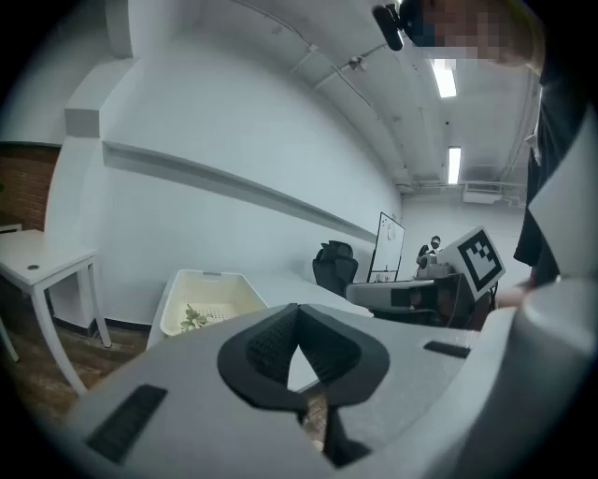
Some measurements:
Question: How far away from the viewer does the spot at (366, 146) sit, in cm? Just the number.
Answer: 220.3

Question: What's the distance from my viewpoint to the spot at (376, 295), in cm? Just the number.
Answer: 13.5

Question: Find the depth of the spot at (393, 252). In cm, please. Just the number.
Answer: 234.7

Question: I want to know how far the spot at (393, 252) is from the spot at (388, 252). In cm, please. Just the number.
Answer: 26.6

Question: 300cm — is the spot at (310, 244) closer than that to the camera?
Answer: yes

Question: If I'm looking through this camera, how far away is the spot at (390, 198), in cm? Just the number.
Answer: 300.6

